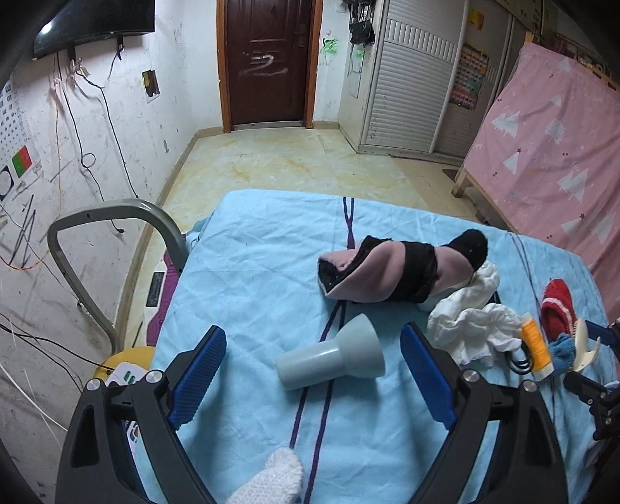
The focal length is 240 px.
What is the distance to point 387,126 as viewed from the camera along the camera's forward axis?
1667 mm

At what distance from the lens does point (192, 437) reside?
0.281 ft

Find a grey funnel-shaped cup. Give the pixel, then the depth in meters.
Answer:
(333, 359), 0.102 meters

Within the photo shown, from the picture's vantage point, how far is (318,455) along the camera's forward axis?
0.09m

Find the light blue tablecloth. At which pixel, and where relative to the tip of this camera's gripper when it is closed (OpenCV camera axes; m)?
(248,279), offset (-0.040, -0.025, 0.017)

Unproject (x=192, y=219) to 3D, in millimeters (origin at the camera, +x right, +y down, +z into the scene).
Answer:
(-696, -264, 1253)

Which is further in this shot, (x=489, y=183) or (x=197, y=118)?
(x=197, y=118)

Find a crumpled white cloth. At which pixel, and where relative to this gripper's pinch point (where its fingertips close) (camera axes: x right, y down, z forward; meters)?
[471, 322], offset (0.092, -0.002, -0.020)

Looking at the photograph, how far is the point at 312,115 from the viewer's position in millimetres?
2054

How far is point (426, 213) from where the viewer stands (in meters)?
0.21

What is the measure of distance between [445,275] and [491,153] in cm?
171.1

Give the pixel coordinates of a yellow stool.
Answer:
[128,357]

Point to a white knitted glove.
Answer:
(271,481)

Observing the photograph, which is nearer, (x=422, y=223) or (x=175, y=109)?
(x=422, y=223)

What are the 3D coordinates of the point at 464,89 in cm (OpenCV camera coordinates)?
(137.2, -157.2, 136.6)

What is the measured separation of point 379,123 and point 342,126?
53.2 cm

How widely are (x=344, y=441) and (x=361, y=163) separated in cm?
193.0

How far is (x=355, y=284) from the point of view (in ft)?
0.38

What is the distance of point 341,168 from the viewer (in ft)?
5.48

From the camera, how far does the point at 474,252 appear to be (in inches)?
4.36

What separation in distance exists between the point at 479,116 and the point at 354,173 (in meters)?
1.58

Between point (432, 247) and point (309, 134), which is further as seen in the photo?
point (309, 134)
